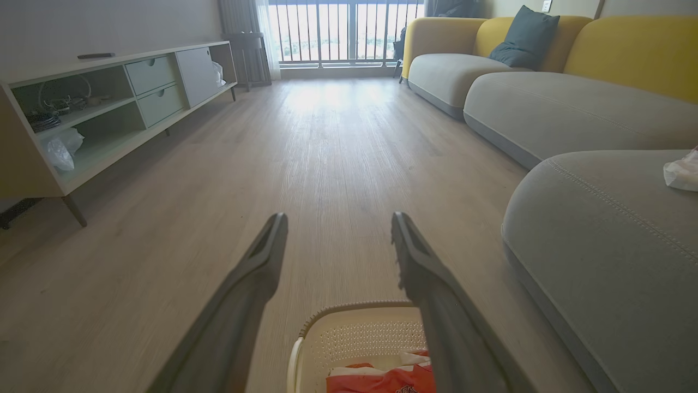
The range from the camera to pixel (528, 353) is 0.544 metres.
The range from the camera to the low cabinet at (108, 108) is 0.997 metres.
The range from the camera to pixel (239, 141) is 1.595 metres.
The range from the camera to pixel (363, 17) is 3.230 metres.
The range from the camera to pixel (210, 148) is 1.513 metres.
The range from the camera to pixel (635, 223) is 0.381 metres.
